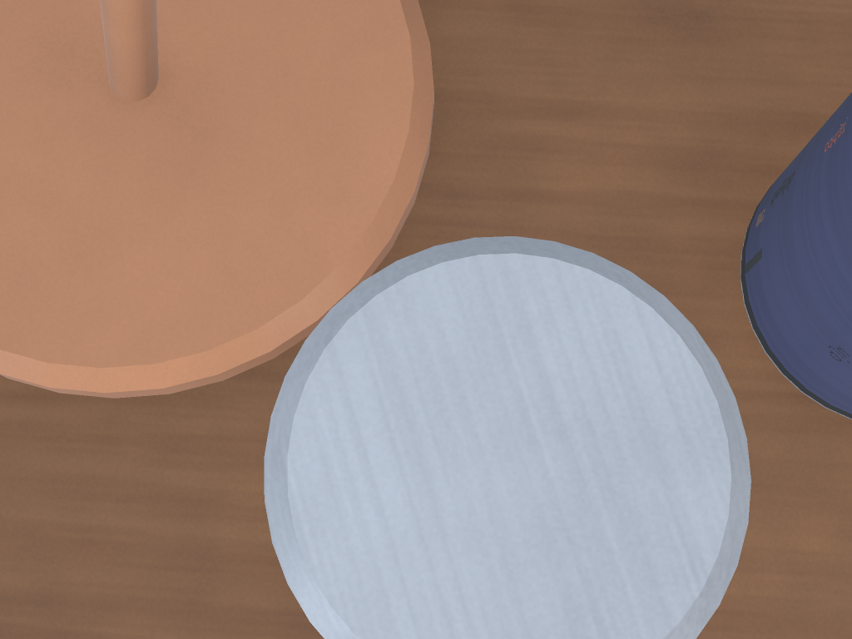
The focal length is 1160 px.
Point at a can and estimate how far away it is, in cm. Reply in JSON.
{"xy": [507, 454], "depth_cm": 17.2}
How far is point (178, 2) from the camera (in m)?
0.289
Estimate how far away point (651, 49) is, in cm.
30.6
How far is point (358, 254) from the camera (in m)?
0.276
